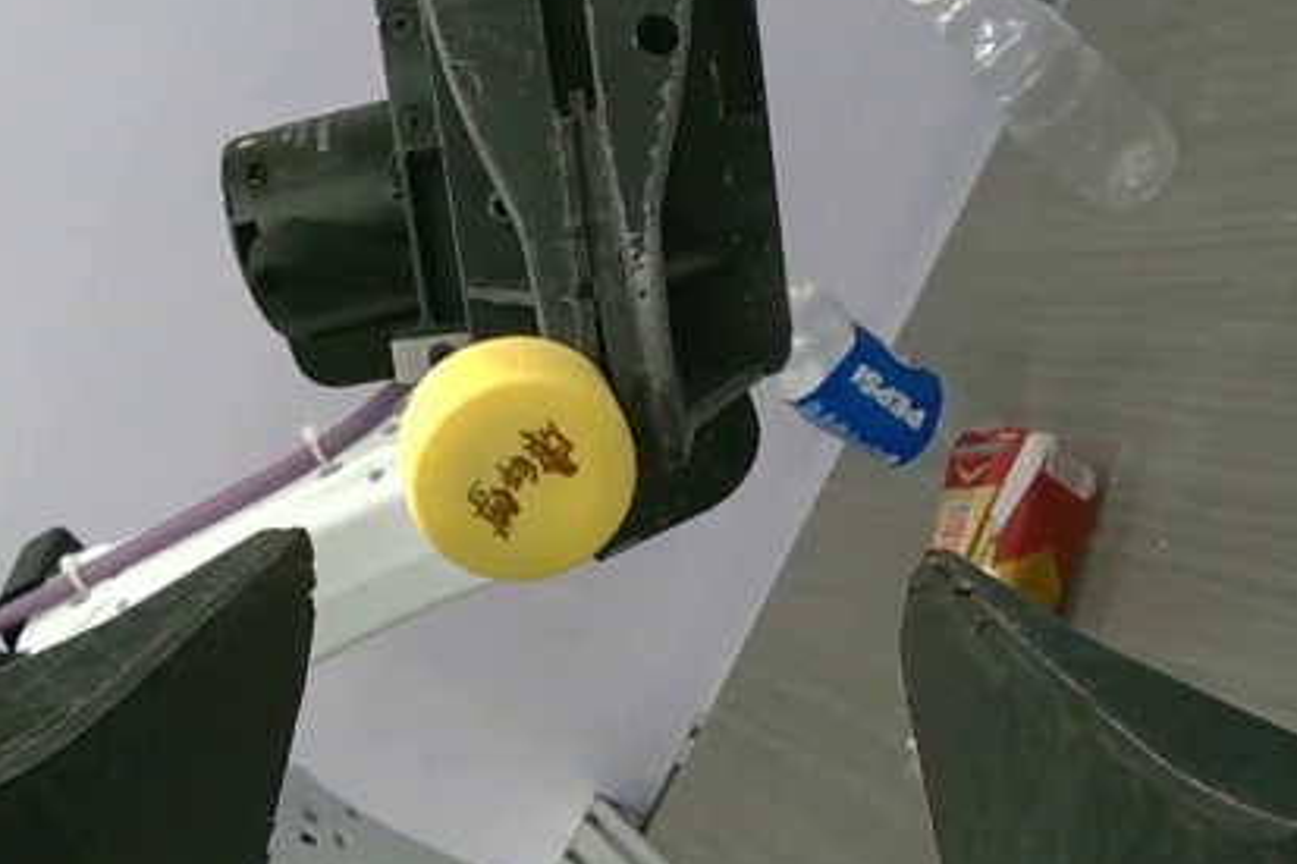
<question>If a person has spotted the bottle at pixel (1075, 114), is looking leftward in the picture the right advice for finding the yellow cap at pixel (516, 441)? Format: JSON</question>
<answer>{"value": "yes"}</answer>
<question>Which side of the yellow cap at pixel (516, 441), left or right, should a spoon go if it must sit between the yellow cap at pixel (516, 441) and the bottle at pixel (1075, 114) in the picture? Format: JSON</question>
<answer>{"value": "right"}</answer>
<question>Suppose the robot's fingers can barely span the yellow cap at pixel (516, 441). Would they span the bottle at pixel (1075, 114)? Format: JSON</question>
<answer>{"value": "no"}</answer>
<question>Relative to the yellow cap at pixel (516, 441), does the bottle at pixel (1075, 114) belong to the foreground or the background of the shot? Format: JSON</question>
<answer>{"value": "the background"}</answer>
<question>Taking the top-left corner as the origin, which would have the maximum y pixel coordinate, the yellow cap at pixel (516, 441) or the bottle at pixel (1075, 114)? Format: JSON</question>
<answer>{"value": "the yellow cap"}</answer>
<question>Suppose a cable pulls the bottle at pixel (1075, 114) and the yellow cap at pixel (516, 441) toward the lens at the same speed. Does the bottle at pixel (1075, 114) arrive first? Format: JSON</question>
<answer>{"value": "no"}</answer>
